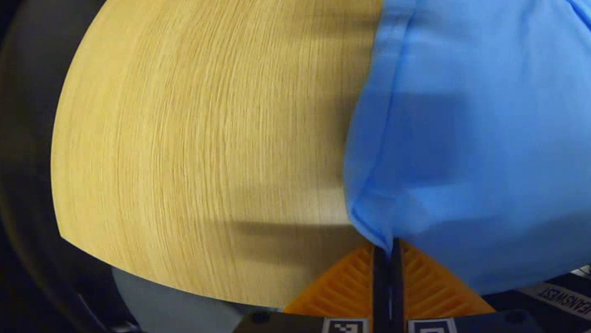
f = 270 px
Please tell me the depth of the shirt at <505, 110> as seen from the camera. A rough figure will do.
Estimated at 0.14 m.
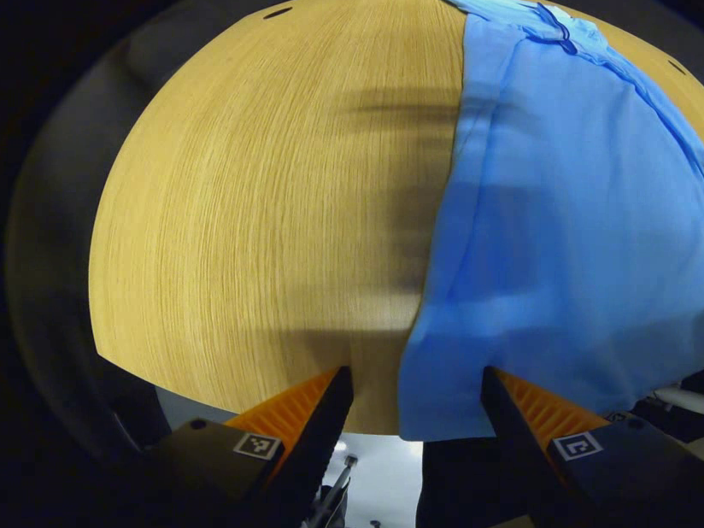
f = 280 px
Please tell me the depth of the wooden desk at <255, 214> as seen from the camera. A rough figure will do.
Estimated at 0.18 m.
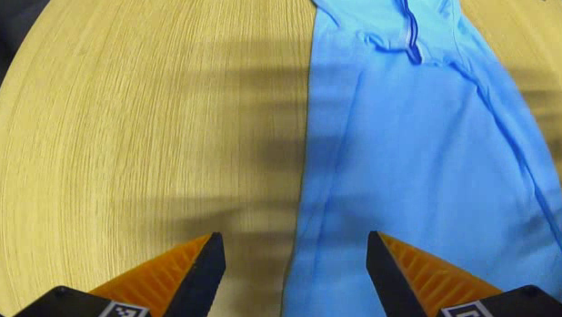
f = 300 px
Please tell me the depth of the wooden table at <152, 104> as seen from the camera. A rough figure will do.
Estimated at 0.28 m.
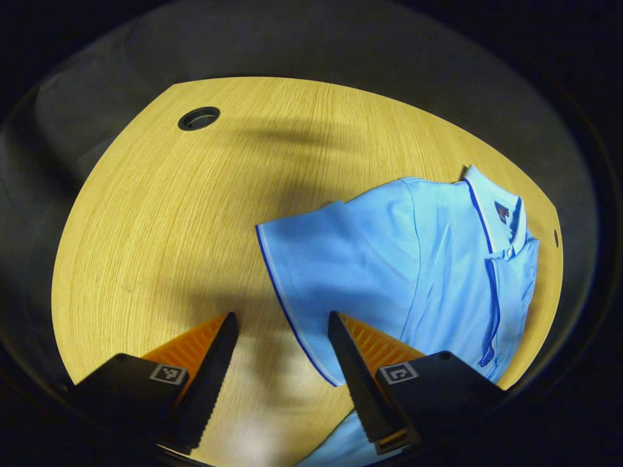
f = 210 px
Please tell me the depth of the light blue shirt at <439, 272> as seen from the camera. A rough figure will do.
Estimated at 0.18 m.
